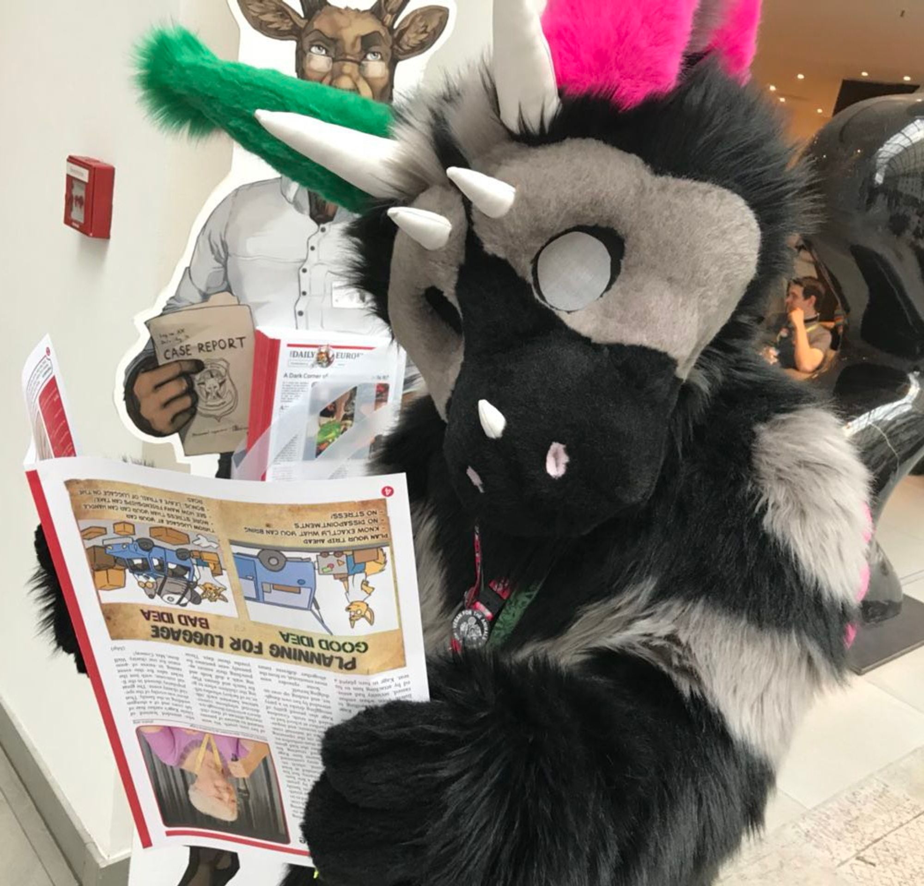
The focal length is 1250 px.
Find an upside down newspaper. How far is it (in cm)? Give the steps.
Position in the image: (232, 632)
Edge pixels: (171, 471), (309, 862)
Apparent span = √((309 - 171)² + (862 - 471)²) = 415 px
True span ≈ 31.0 cm
Depth = focal length × true span / apparent span = 1250 × 31.0 / 415 = 93.4 cm
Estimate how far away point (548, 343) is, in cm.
89.0
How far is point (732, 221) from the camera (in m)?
0.893
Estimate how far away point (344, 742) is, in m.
0.875
